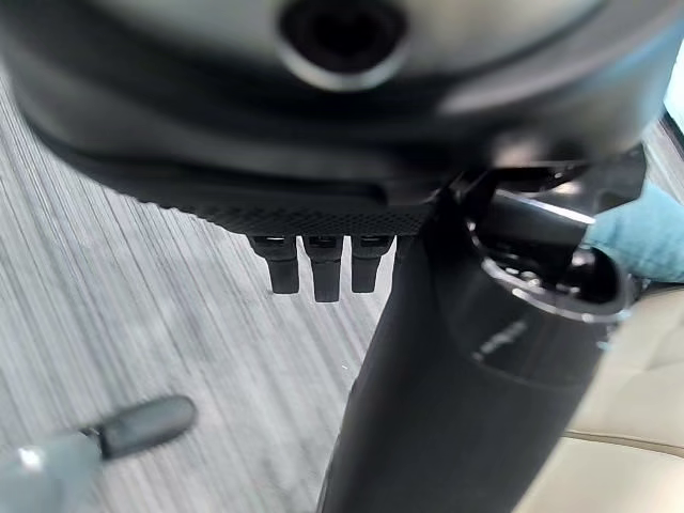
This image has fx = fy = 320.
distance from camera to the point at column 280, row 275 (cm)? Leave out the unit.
15.8
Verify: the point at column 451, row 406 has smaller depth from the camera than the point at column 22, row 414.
yes
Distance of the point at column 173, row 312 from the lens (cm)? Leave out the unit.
53.4
